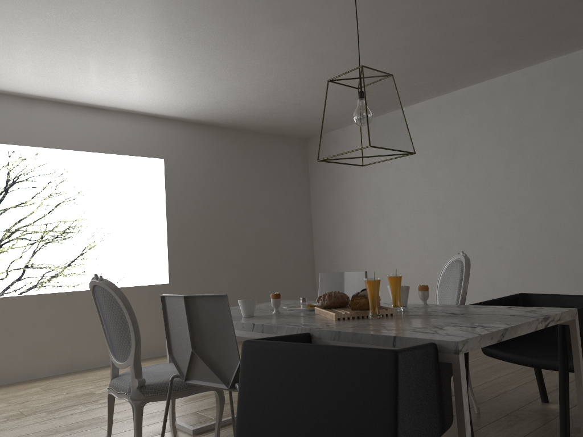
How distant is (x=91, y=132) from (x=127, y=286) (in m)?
1.49

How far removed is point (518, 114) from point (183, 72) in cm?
289

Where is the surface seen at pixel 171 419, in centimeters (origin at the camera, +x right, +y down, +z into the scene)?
(-59, 98, 247)

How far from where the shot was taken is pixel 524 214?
4366 mm

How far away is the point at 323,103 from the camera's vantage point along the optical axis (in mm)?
5026

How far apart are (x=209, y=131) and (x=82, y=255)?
1.85 metres

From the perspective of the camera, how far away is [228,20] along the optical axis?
3195mm

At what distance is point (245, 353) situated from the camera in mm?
1621

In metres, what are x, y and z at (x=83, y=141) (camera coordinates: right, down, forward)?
(-1.90, -0.71, 4.62)

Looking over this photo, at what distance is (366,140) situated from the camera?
5.72m

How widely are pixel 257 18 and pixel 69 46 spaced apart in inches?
51.8

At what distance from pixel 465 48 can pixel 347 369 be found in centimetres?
325

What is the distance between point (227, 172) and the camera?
5623 mm

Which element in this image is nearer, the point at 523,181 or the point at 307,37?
the point at 307,37

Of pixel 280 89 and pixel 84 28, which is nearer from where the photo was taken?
pixel 84 28

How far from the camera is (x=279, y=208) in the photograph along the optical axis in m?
6.07

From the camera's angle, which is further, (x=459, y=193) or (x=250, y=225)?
(x=250, y=225)

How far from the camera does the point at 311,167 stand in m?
6.41

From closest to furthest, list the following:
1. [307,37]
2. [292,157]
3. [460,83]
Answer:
[307,37] < [460,83] < [292,157]

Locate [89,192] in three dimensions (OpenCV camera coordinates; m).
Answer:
(-2.00, -0.26, 5.01)

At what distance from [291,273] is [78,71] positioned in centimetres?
328

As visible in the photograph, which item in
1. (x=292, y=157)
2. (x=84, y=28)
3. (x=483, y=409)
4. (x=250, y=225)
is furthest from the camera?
(x=292, y=157)

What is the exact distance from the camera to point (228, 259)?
18.1ft
